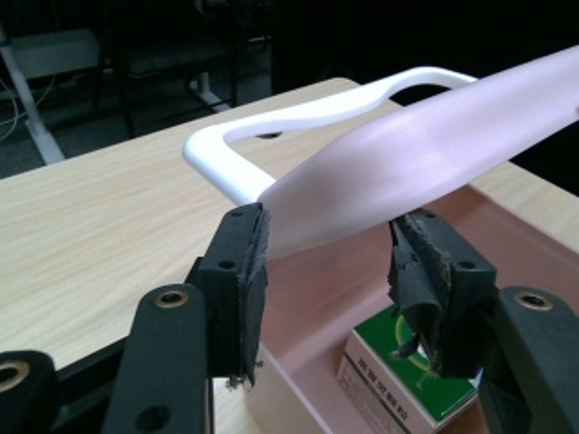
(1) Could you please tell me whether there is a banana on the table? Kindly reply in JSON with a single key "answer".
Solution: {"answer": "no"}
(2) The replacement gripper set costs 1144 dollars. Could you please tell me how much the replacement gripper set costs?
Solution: The replacement gripper set costs 1144 dollars.
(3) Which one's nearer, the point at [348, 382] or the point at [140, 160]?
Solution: point at [348, 382]
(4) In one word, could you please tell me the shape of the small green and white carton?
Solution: Rectangular
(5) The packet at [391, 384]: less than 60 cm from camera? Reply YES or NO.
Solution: YES
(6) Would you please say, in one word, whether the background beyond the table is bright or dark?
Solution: Dark
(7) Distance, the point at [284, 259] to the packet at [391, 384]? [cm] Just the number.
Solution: 10.2
